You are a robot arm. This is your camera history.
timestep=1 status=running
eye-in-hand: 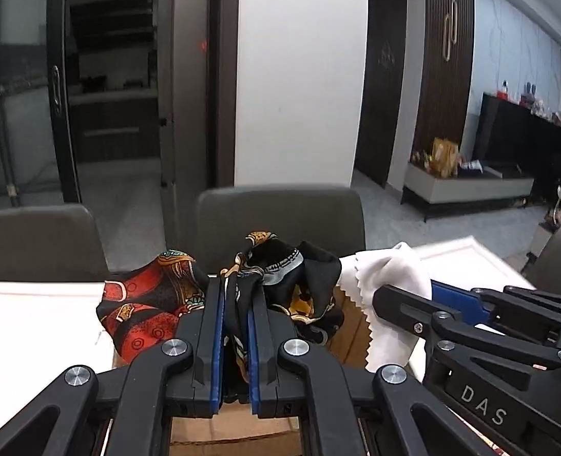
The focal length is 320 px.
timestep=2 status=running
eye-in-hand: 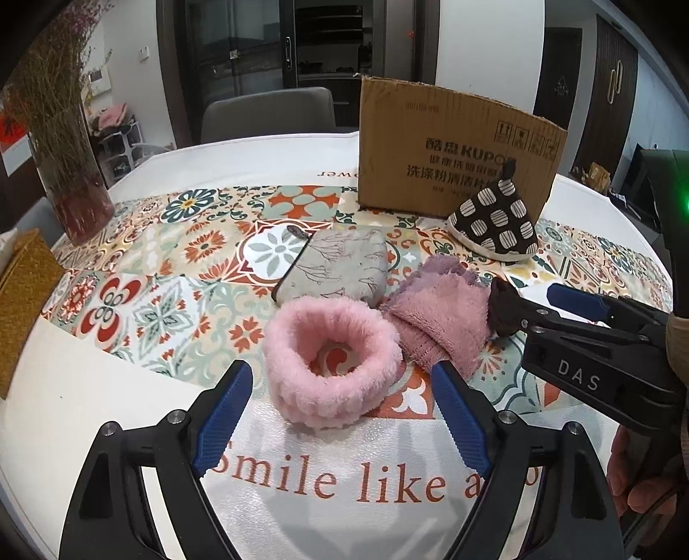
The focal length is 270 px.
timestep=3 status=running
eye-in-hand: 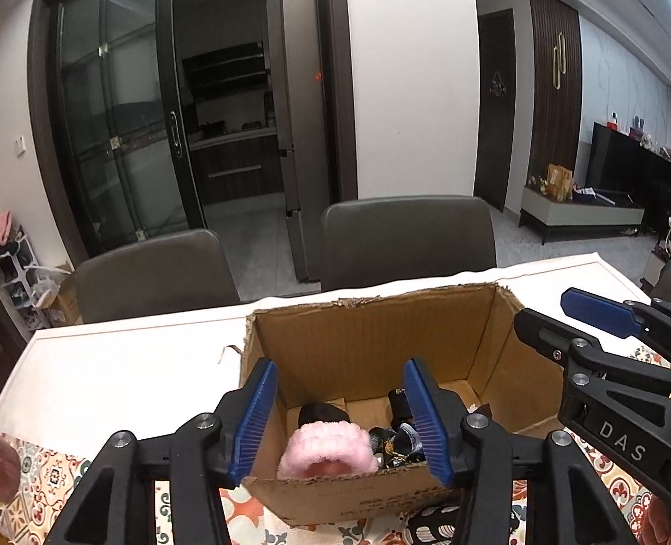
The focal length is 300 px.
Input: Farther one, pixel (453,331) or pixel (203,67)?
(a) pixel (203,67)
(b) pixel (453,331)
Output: a
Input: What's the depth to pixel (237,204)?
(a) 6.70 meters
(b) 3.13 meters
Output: b
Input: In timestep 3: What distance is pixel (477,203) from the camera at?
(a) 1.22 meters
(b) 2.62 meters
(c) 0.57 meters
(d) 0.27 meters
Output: c
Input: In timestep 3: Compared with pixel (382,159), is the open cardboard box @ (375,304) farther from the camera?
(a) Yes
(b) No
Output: b
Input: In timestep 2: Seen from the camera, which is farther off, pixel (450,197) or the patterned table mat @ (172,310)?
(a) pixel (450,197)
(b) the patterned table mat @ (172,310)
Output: a
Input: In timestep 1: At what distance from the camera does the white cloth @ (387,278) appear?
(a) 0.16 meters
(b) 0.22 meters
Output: a
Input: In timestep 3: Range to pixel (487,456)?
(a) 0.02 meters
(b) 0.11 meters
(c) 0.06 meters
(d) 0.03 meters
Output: c
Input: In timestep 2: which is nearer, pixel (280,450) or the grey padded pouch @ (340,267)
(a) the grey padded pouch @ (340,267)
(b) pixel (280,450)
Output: b
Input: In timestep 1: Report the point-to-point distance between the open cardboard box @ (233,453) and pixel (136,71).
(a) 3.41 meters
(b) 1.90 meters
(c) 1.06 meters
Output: a
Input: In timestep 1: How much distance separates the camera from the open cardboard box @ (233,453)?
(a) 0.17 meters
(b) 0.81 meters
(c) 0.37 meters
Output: a
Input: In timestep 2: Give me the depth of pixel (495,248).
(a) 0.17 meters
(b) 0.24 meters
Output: b
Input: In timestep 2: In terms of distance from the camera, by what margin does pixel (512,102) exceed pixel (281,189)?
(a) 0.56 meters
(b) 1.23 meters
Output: a
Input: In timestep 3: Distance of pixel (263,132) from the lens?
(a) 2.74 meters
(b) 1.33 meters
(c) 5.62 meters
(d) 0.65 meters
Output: a
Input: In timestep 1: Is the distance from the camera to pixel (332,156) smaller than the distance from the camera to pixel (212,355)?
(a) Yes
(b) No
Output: b
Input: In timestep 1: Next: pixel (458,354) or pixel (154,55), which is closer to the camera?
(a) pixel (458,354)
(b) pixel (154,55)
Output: a
